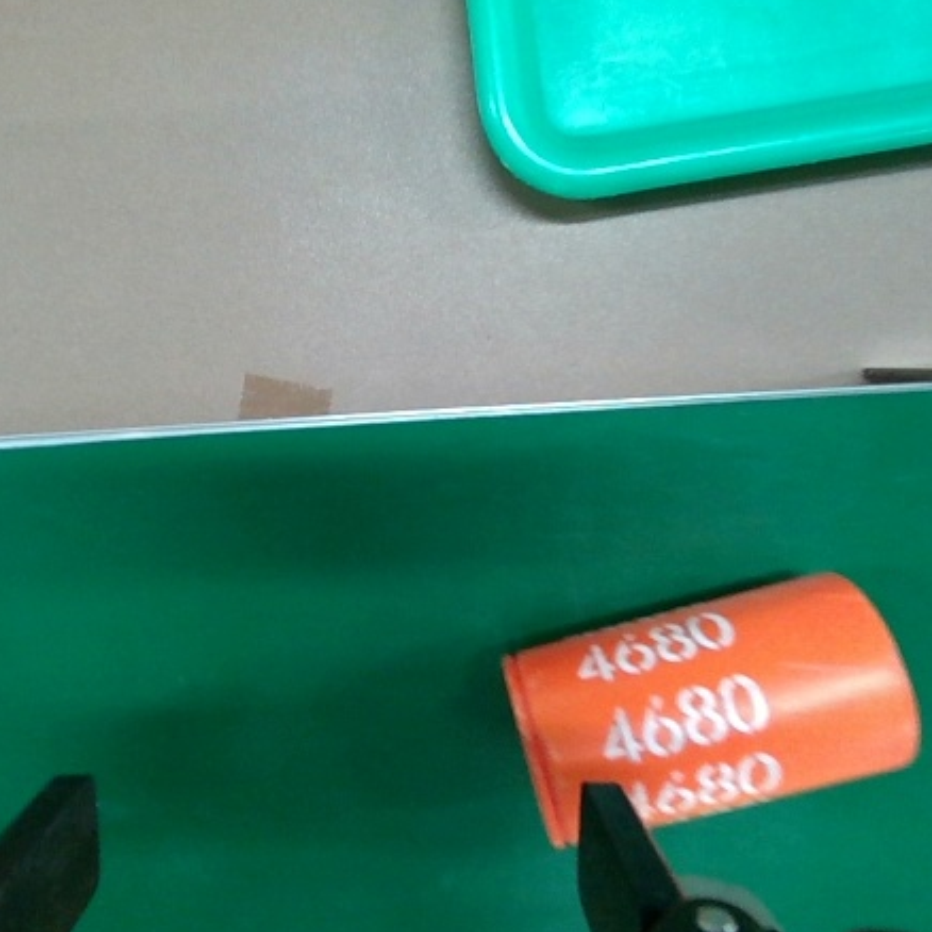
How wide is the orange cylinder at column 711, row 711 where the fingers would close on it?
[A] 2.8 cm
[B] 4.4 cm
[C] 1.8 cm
B
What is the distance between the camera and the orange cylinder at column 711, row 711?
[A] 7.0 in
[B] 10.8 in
A
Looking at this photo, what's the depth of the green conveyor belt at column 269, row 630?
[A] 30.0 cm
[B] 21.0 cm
B
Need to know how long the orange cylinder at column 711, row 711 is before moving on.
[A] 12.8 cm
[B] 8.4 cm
B
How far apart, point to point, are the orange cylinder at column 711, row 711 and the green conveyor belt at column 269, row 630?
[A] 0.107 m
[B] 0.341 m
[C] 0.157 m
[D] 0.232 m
A
